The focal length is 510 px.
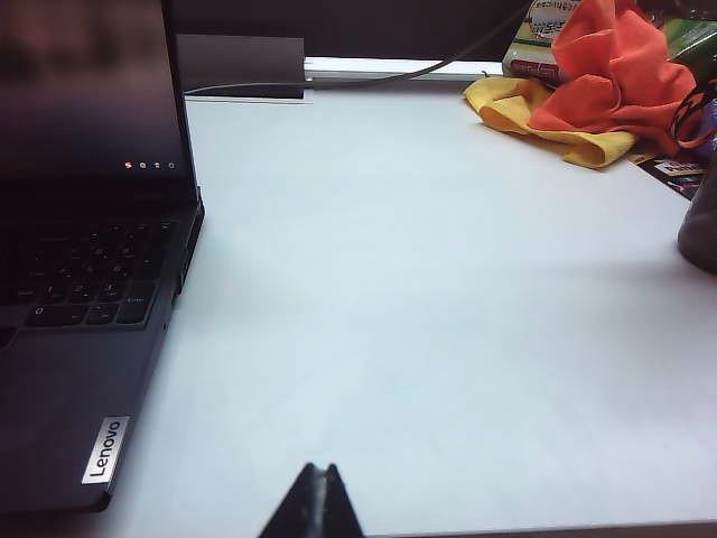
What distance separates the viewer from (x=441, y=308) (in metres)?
0.323

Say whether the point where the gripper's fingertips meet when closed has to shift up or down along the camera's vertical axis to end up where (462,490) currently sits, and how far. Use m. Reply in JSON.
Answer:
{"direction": "down", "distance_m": 0.060}

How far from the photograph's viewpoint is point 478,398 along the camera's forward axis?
26.5 centimetres

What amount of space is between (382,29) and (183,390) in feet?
2.024

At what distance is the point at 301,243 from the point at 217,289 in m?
0.075

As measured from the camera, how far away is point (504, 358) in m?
0.289

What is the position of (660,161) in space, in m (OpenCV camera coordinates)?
(0.295, -0.105, 0.512)

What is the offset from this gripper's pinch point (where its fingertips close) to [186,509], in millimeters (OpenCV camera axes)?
(-65, 64, 117)

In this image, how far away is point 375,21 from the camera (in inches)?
28.06

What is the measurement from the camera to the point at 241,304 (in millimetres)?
321

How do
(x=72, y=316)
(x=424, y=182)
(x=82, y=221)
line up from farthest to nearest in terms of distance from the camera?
(x=424, y=182), (x=82, y=221), (x=72, y=316)

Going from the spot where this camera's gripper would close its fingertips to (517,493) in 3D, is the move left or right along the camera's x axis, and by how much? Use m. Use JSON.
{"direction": "right", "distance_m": 0.075}

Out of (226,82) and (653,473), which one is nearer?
(653,473)

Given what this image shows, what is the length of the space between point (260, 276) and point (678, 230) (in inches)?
12.90

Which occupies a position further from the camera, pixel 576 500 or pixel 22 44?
pixel 22 44

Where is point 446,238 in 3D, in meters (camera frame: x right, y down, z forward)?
(0.063, -0.022, 0.391)

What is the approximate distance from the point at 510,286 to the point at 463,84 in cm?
46.7

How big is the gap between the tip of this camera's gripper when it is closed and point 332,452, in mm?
149

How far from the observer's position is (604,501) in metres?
0.220

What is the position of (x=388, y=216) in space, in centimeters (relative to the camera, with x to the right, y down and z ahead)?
(1.9, -4.1, 41.6)

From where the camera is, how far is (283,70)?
70.7cm

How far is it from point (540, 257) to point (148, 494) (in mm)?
288

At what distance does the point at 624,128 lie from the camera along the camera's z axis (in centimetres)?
53.1

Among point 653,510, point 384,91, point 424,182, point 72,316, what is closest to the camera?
point 653,510

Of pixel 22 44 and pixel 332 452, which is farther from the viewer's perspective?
pixel 22 44

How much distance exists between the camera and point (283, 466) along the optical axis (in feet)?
0.754

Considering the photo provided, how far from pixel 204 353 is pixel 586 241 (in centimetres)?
28.7
